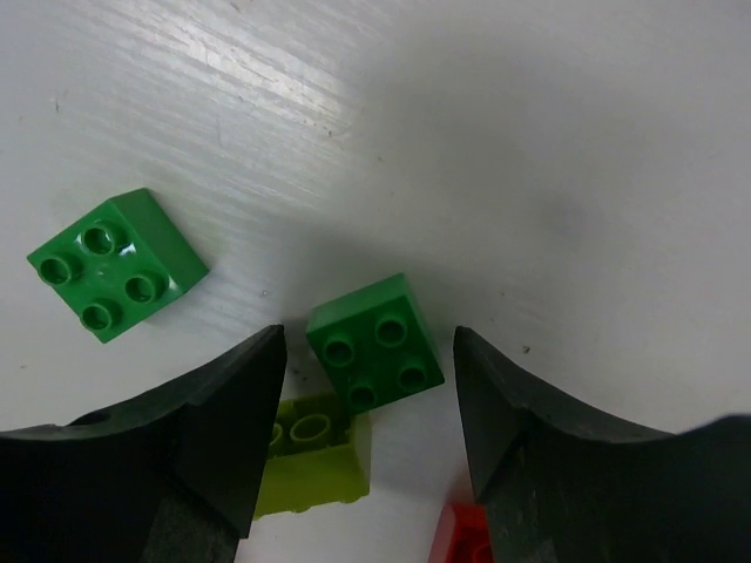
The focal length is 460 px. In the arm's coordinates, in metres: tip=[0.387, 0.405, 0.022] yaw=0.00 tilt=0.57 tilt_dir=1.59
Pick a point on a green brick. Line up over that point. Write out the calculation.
Green brick: pixel (376, 343)
Spot straight below the gripper: (367, 337)
Offset right in the image ~ 0.004 m
Offset up in the image ~ 0.006 m
Image right, in the arm's axes = (cos(yaw), sin(yaw)) = (cos(0.00), sin(0.00)) = (1.000, 0.000)
Image up, in the arm's axes = (-sin(yaw), cos(yaw)) = (0.000, 1.000)
Move = offset right * image right + offset up * image up = 0.004 * (1.000, 0.000) + 0.006 * (0.000, 1.000) = (0.004, 0.006) m
New position = tip + move = (0.387, 0.405) + (0.004, 0.006) = (0.391, 0.411) m
Length of the move = sqrt(0.004**2 + 0.006**2) = 0.007 m
Lined up to begin with (within 0.02 m)? 0.007 < 0.02, so yes
